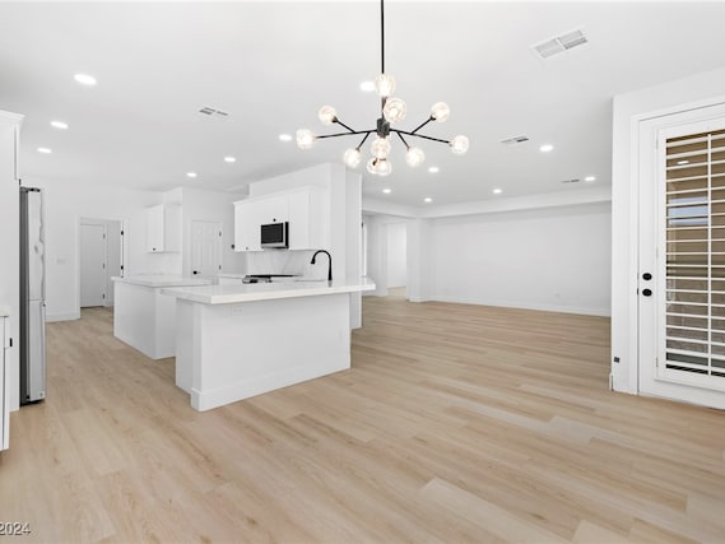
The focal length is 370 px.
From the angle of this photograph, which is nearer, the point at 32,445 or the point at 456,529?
the point at 456,529

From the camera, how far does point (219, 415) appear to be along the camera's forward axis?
283 centimetres

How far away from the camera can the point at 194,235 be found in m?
7.79

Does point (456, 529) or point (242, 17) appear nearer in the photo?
point (456, 529)

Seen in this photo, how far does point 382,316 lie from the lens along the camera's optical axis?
7.92 m

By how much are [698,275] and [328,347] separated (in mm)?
3262

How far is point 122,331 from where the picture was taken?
17.7ft

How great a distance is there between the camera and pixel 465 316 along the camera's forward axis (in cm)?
788

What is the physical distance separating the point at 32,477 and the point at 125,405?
1.03m

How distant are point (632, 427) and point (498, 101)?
293 cm

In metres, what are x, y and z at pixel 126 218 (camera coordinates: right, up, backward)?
(-4.95, 1.12, -7.90)

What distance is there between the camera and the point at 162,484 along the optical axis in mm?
1945

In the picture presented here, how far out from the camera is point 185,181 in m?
7.22

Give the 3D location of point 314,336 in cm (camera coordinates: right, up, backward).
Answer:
(-49, -66, -378)

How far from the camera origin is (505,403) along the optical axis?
3.09m

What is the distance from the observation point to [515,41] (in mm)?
2527

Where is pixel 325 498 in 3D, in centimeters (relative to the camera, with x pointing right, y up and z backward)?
(-18, -112, -185)

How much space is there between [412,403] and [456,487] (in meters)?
1.16

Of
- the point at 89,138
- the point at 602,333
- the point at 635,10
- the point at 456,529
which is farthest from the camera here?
the point at 602,333

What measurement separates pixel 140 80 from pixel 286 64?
4.23 ft

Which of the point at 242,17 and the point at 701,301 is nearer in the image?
the point at 242,17

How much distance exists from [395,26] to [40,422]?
12.1ft

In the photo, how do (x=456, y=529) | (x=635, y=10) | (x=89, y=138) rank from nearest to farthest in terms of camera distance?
(x=456, y=529) < (x=635, y=10) < (x=89, y=138)
